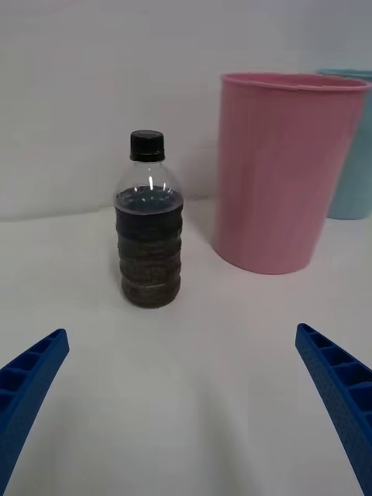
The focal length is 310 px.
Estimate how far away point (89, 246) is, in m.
0.454
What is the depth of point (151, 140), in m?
0.267
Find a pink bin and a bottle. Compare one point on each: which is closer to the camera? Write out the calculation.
Pink bin: pixel (286, 171), depth ≈ 32.8 cm
Bottle: pixel (149, 225), depth ≈ 28.5 cm
Comparison: 28.5 < 32.8
Answer: bottle
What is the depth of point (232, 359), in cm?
28.1
